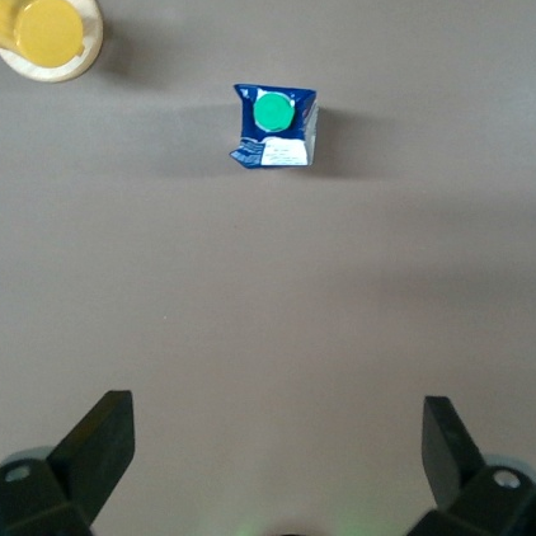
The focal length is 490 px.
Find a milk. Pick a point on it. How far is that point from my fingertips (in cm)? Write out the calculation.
Where the fingertips would meet: at (279, 422), depth ≈ 16.4 cm
Milk: at (273, 126), depth ≈ 41.0 cm
Ahead = object depth − fingertip depth = 41.0 − 16.4 = 24.6 cm
Right of the fingertips ≈ -2.0 cm
Down from the fingertips ≈ -15.4 cm
Distance = √(ahead² + right² + down²) = √(24.6² + (-2.0)² + (-15.4)²) = 29.1 cm
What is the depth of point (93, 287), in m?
0.645
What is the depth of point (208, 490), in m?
0.697
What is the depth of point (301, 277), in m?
0.642
